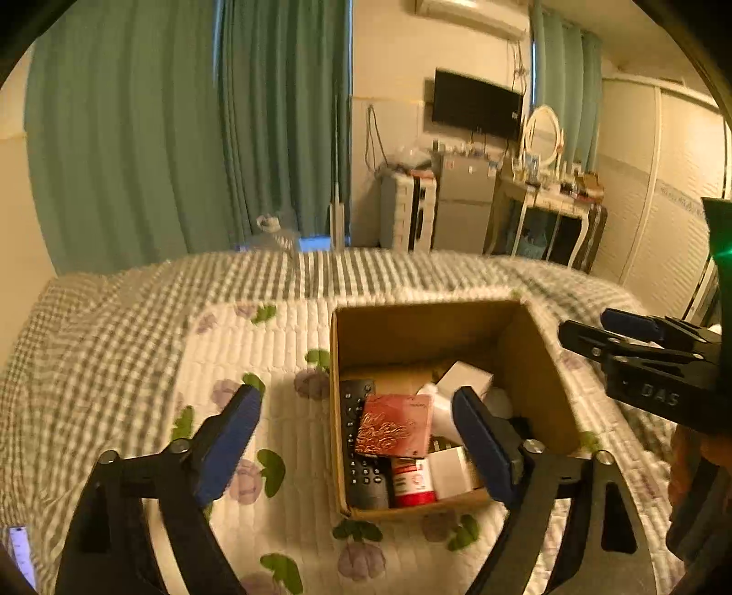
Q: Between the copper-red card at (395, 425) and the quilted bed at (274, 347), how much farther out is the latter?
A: approx. 9.9 centimetres
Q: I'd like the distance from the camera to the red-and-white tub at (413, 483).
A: approx. 22.2 centimetres
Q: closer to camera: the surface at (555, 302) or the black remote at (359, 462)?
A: the black remote at (359, 462)
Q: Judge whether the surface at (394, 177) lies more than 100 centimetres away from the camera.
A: yep
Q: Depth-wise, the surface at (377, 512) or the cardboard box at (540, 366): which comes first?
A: the surface at (377, 512)
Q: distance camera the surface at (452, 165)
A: approx. 148.6 centimetres
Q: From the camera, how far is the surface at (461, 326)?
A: approx. 30.5 centimetres
